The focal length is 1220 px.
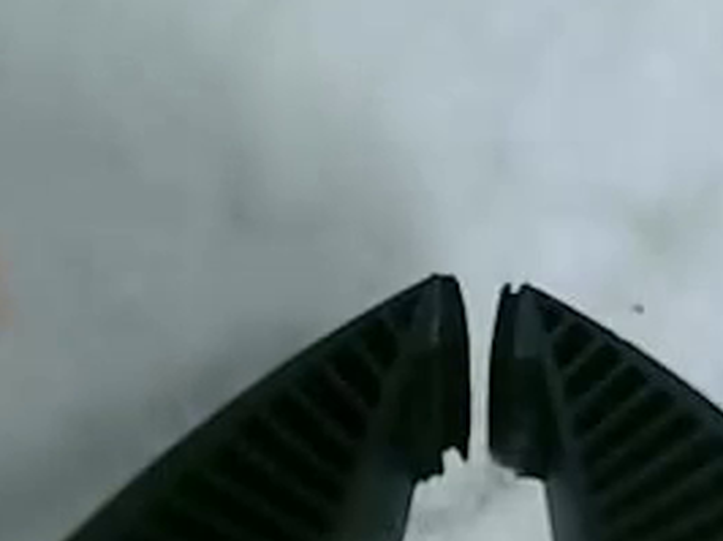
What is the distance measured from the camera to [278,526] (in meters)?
0.10

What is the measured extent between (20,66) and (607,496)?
0.09m

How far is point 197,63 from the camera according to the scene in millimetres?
151

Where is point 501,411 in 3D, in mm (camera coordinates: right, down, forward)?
(15, 15, 129)

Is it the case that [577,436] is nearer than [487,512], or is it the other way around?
[577,436]

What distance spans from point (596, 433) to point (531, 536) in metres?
0.06

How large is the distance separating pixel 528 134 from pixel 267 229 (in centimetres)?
3.6

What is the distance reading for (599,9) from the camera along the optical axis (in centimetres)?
15.9

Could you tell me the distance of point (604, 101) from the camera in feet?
0.53

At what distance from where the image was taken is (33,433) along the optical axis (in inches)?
5.94

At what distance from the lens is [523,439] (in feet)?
0.41

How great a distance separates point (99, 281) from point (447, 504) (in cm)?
5.1

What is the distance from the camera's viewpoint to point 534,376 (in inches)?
4.78

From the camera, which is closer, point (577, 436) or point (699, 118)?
point (577, 436)

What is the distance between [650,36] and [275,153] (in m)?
0.05

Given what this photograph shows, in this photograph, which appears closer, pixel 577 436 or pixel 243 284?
pixel 577 436

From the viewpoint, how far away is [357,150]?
15.5cm

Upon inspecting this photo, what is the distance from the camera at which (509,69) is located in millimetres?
158

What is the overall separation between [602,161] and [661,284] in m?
0.02

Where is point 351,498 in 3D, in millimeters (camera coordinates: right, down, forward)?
(-1, 19, 106)

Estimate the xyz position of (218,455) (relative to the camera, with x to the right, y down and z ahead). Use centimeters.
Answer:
(-1.2, 1.6, 11.0)
